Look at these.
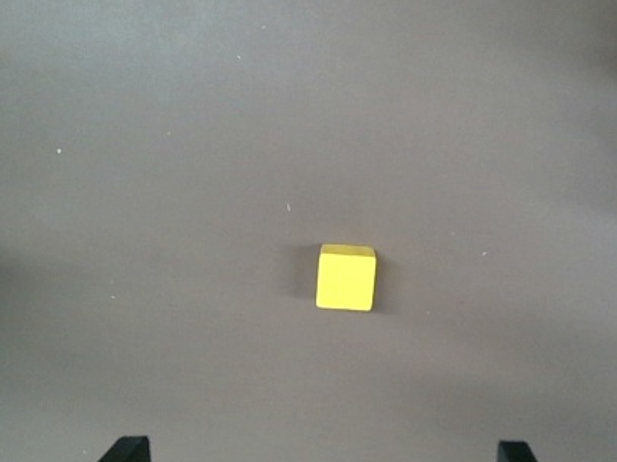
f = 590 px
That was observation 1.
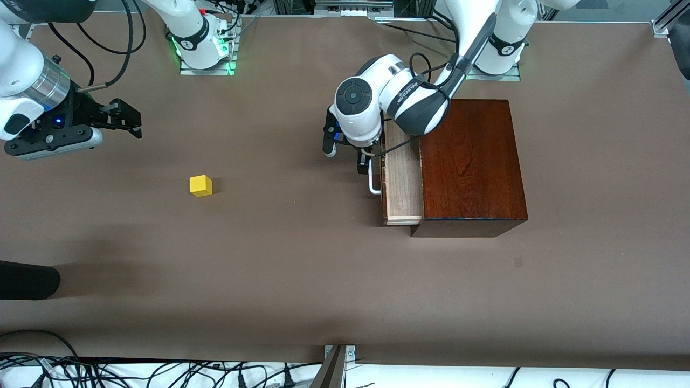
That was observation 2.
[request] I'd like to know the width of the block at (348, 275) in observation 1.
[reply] 53 mm.
